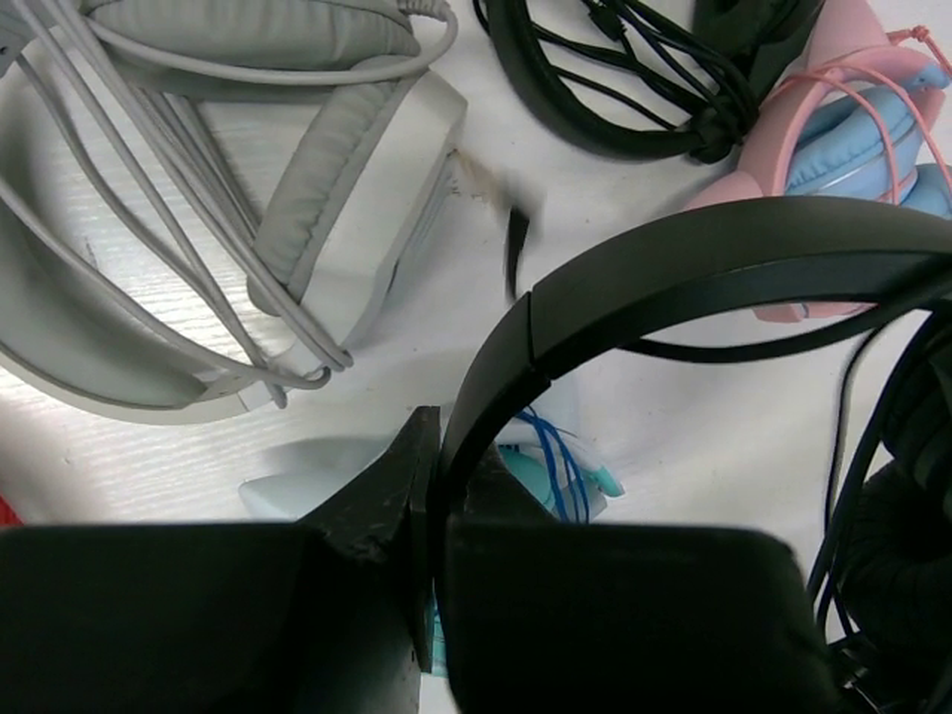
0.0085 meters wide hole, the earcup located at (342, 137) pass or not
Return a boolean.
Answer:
False
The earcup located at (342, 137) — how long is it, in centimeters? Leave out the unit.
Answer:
7.2
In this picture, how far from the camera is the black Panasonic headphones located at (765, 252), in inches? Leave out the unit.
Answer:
3.0
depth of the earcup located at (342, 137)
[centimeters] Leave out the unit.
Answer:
19.0
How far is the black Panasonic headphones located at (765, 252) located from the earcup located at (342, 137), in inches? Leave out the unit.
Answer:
6.0
